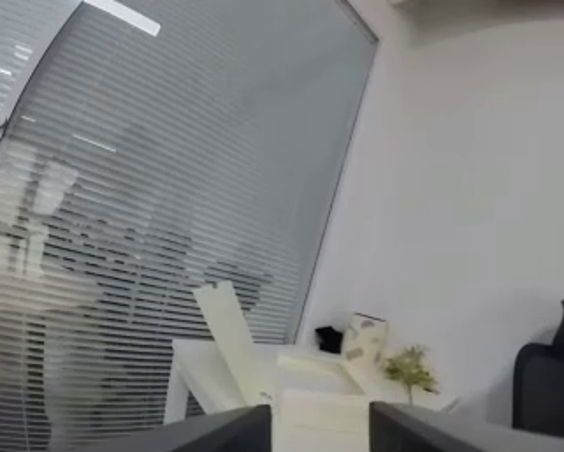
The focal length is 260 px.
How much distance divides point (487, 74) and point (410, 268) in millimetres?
1060

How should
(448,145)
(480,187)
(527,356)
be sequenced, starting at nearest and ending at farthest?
(527,356) < (480,187) < (448,145)

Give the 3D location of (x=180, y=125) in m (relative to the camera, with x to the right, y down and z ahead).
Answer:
(-0.304, -0.303, 0.778)

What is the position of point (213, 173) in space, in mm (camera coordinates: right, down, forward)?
(-216, -169, 845)

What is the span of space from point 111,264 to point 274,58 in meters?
0.889

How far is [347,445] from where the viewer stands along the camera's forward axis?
34.4 cm

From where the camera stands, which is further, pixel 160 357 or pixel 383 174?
pixel 383 174

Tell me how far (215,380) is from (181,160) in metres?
0.616

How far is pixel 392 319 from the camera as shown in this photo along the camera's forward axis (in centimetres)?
100.6

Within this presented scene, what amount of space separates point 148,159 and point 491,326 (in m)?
1.222

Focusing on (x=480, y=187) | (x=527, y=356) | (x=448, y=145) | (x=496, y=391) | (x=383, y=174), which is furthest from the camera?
(x=383, y=174)

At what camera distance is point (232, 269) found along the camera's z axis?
887mm

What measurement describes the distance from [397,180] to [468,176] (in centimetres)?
33.9

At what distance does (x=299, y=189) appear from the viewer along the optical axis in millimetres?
1043

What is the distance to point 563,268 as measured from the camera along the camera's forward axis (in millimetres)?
586

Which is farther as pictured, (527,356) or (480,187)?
(480,187)

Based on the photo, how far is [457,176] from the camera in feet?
3.281

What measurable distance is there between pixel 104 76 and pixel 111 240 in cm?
44.0

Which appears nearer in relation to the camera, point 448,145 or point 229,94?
point 229,94

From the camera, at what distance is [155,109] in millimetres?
731

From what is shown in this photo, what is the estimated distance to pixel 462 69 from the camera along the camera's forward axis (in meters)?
1.151

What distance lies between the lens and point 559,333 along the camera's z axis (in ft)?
1.365

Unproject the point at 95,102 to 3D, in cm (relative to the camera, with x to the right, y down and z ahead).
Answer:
(-48.9, -33.8, 62.7)
